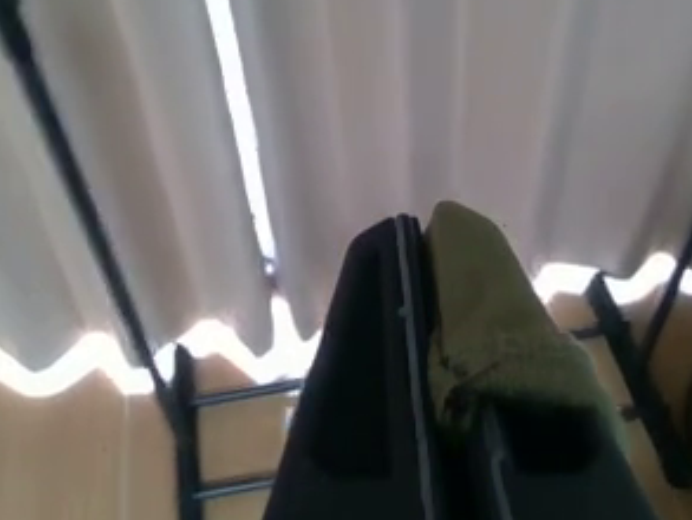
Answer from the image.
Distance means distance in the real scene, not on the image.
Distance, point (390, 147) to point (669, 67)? Approx. 15 inches.
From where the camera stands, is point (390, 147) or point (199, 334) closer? Point (390, 147).
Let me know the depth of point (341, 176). Approx. 45 inches.
